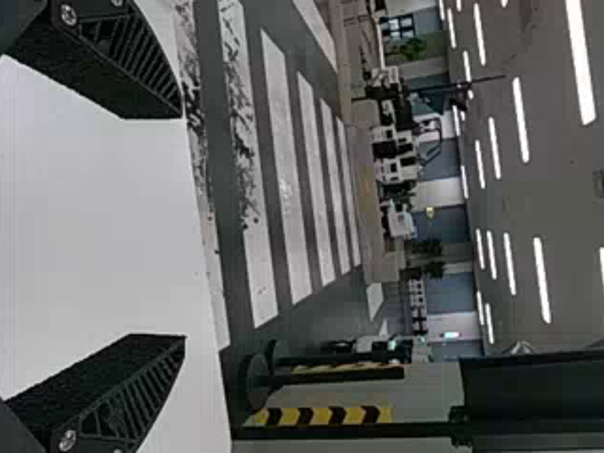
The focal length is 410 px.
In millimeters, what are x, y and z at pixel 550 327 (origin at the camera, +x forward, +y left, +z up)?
(5641, -3595, -1465)

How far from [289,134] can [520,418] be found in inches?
116.05

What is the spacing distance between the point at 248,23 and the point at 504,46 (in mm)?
4976

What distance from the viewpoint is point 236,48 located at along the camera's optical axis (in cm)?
282.3

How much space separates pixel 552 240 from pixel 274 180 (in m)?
4.006

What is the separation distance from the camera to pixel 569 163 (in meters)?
4.186

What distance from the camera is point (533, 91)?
16.856 feet

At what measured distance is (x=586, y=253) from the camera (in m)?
4.011

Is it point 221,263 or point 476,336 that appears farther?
point 476,336

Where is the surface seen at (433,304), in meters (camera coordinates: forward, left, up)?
(11.466, -3.761, -2.241)

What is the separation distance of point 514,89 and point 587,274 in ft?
10.591

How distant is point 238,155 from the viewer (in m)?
2.665

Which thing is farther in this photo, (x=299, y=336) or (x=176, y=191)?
(x=299, y=336)

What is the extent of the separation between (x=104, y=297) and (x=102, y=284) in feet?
0.050

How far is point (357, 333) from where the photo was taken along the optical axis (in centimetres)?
558.9

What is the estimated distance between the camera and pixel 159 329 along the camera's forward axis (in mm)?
564

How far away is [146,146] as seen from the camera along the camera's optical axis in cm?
58.7

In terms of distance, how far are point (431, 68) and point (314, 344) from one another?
34.346 ft

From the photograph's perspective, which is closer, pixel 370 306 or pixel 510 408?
pixel 510 408

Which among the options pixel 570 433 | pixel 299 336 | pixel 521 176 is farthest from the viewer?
pixel 521 176

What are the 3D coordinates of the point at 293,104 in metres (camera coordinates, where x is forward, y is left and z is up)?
(3.944, 0.074, 1.170)

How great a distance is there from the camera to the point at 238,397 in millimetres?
2274

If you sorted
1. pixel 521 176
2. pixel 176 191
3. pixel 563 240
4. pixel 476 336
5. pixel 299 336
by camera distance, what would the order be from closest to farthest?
pixel 176 191, pixel 299 336, pixel 563 240, pixel 521 176, pixel 476 336
